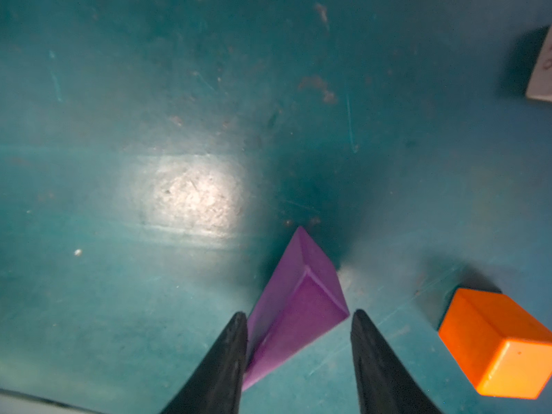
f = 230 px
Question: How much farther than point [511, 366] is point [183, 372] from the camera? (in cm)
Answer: around 3.9 centimeters

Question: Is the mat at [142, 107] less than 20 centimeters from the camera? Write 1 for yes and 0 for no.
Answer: 1

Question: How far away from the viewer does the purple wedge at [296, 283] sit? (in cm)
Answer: around 8.0 centimeters

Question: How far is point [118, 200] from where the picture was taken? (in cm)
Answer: around 10.2 centimeters

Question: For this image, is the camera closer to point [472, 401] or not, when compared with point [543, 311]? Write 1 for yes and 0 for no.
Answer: 0

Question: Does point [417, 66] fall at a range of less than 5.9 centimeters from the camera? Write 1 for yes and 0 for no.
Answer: 0

